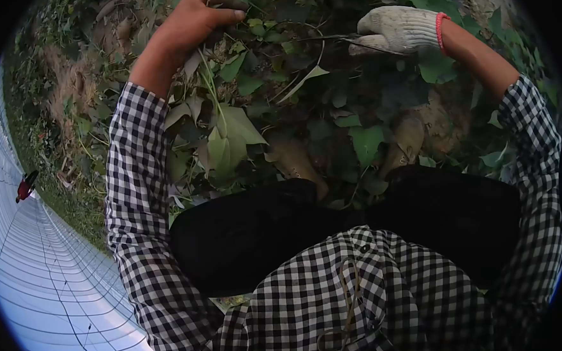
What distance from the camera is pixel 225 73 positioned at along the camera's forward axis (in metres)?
0.337

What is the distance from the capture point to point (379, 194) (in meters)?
0.435

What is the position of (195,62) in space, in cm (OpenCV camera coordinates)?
(-9.8, -13.3, 18.4)

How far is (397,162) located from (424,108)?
0.548 ft

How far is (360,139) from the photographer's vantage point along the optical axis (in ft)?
1.025

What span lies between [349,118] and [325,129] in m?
0.048

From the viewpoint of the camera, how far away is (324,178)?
21.00 inches

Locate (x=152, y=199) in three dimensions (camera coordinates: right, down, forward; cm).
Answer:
(-14.6, 2.7, 18.6)

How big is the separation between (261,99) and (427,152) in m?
0.449

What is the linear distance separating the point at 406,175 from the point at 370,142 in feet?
0.395

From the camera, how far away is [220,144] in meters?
0.221

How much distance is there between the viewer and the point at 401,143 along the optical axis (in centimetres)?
40.5

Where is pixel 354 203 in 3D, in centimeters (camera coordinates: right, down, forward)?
(20.2, 7.6, 51.1)

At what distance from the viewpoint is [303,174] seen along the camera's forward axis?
0.487 metres

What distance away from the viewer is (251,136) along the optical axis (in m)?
0.271

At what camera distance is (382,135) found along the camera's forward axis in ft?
1.016
